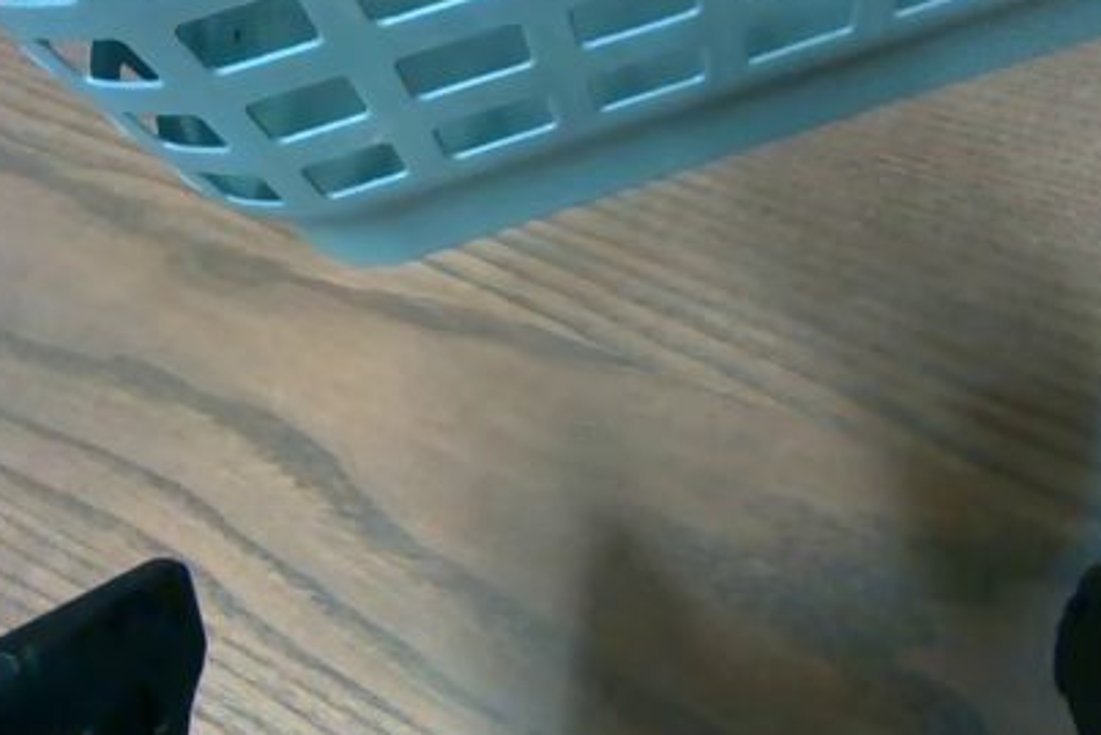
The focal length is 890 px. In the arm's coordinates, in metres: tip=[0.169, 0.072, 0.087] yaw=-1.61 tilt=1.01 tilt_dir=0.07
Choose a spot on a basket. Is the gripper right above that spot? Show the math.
Basket: pixel (433, 15)
Spot straight below the gripper: (696, 720)
Error right in the picture ≈ -0.036 m
Error up in the picture ≈ 0.108 m
Picture right, in the arm's axes = (cos(yaw), sin(yaw)) = (cos(-1.61), sin(-1.61)) = (-0.039, -0.999)
Picture up, in the arm's axes = (-sin(yaw), cos(yaw)) = (0.999, -0.039)
Move = error right * picture right + error up * picture up = -0.036 * (-0.039, -0.999) + 0.108 * (0.999, -0.039) = (0.109, 0.032) m
Target = tip + move = (0.169, 0.072) + (0.109, 0.032) = (0.278, 0.104) m
Length of the move = sqrt(0.109^2 + 0.032^2) = 0.114 m
Lined up (within 0.02 m)? 0.114 >= 0.02, so no
